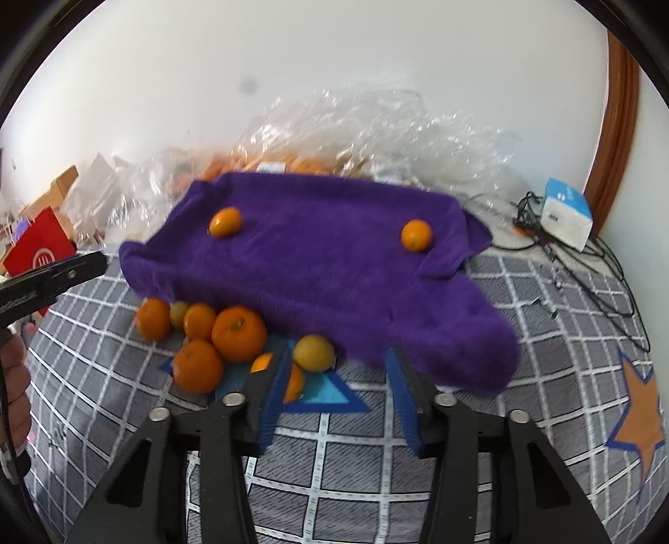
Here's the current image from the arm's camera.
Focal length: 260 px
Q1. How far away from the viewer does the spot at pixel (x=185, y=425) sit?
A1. 0.062m

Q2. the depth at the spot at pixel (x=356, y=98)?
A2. 0.337m

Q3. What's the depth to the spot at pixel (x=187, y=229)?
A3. 0.282m

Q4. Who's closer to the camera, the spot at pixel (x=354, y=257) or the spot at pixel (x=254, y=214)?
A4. The spot at pixel (x=354, y=257)

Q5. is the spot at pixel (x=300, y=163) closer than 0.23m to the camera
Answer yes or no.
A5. No

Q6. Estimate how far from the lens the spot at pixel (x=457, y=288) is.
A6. 0.192m

